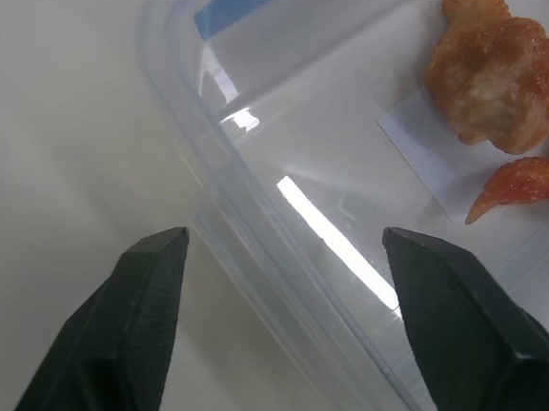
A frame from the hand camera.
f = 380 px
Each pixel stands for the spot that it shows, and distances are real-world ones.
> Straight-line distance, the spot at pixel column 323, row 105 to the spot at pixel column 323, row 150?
roughly 0.7 inches
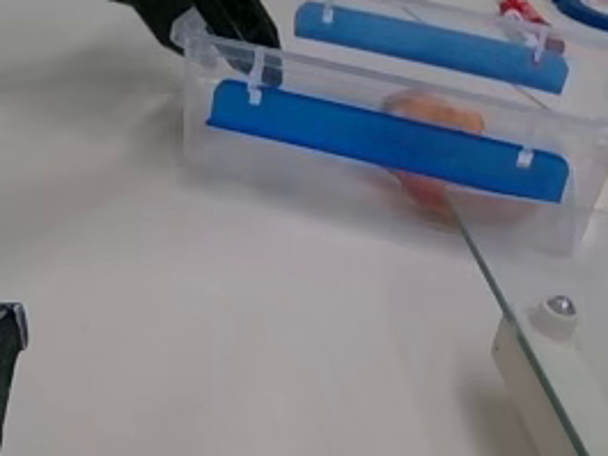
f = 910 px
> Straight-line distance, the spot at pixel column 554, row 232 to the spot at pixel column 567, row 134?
roughly 1.8 inches
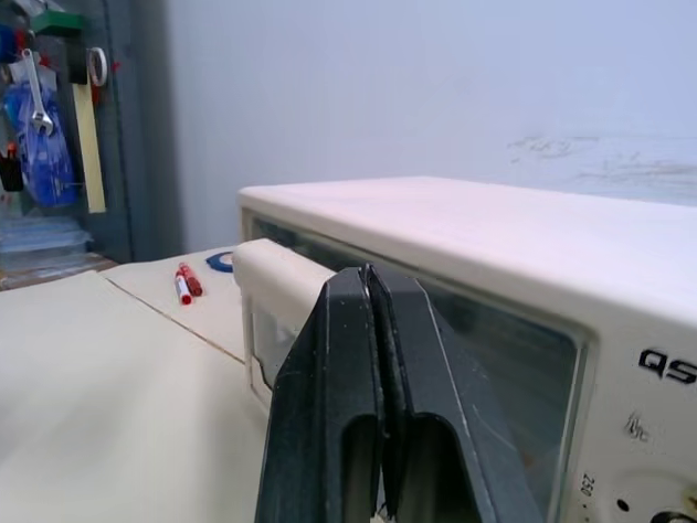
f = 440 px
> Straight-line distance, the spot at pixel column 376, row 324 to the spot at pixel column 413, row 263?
roughly 5.2 inches
